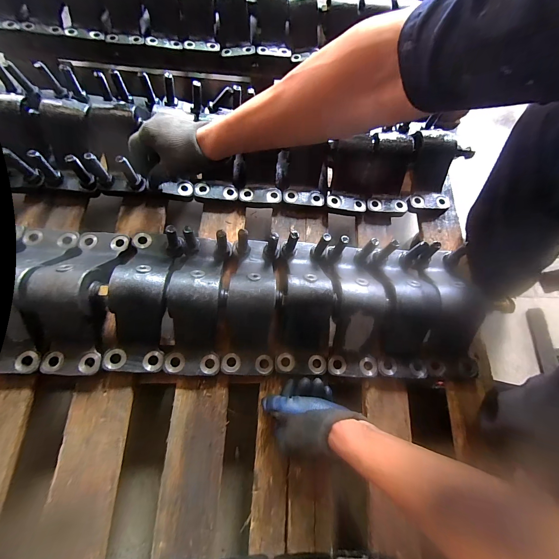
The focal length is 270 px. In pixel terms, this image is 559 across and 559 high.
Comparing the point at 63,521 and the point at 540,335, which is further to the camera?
the point at 540,335

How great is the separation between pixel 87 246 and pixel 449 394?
2.137 feet

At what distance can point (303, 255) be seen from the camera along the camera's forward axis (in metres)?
0.478

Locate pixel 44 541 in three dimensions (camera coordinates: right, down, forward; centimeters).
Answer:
(-29.2, 32.5, 33.4)

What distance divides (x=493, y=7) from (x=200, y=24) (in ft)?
2.452

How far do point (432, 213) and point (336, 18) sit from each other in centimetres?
62.7

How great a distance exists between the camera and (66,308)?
0.359 metres

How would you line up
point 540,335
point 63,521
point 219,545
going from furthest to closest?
point 540,335 → point 219,545 → point 63,521

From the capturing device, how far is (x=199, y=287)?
37.3 centimetres

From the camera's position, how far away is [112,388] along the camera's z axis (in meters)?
0.397

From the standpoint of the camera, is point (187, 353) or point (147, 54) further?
point (147, 54)

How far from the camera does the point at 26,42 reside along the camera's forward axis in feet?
1.913

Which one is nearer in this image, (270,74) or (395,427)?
(395,427)

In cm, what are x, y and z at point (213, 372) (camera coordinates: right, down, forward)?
(-10.0, 14.0, 40.5)

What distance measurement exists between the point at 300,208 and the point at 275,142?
18.0cm

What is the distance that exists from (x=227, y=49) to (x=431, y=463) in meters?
0.858

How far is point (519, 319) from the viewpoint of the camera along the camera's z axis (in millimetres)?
639

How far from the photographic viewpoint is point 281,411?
14.17 inches

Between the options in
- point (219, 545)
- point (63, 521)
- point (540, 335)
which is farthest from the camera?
point (540, 335)

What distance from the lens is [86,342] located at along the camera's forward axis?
0.389 metres

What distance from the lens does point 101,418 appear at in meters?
0.385

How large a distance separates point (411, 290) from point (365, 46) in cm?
30.8

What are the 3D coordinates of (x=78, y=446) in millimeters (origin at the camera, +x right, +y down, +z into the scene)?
(-277, 230, 371)
